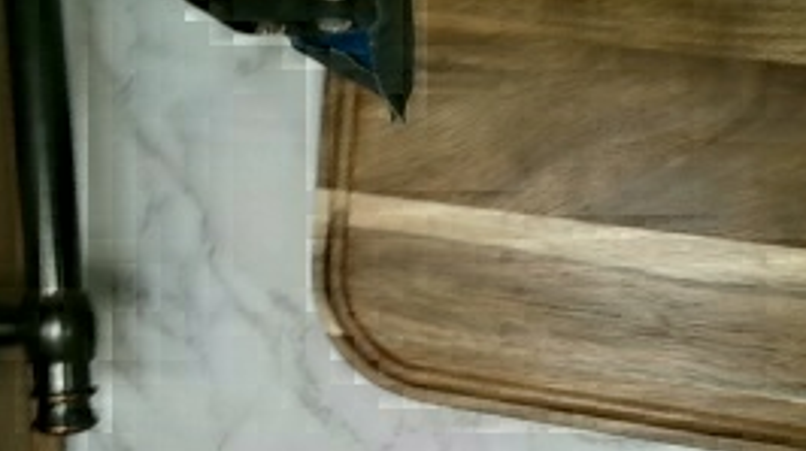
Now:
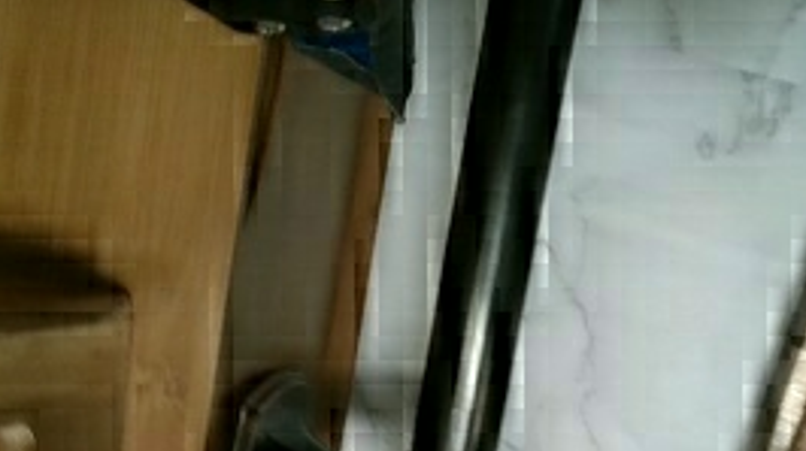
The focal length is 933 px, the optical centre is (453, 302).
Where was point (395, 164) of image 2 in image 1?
hidden
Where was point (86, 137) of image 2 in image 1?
out of view
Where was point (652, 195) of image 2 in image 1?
[219, 106]
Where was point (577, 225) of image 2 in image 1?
[176, 137]
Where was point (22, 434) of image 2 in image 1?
out of view
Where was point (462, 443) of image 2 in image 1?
[51, 274]
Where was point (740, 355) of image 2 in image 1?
[299, 202]
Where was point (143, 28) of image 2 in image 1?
out of view
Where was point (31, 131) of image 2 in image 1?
out of view
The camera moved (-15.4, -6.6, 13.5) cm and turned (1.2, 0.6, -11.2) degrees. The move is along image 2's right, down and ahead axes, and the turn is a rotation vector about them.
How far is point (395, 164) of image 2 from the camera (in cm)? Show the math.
Same point in image 1: hidden, so can't triangulate
Depth ≈ 29.8 cm
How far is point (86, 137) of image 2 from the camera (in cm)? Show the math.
Same point in image 1: out of view, so can't triangulate
Depth ≈ 17.9 cm
